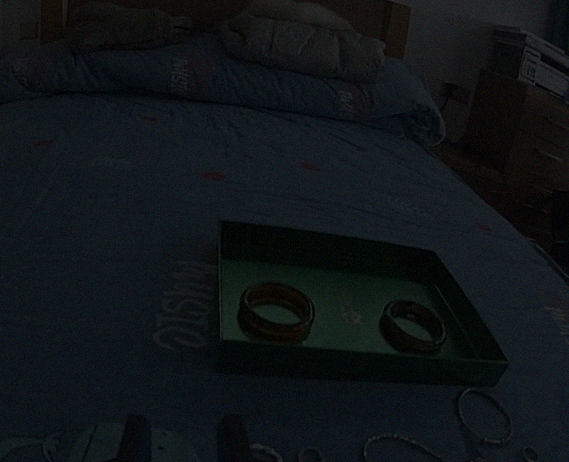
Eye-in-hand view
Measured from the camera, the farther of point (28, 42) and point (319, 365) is point (28, 42).
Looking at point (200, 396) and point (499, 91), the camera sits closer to point (200, 396).
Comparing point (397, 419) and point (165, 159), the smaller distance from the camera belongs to point (397, 419).
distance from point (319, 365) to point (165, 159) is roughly 557 mm
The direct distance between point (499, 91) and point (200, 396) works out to 2032 mm.
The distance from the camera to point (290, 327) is 394 mm.
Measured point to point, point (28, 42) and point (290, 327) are 1906 mm apart.
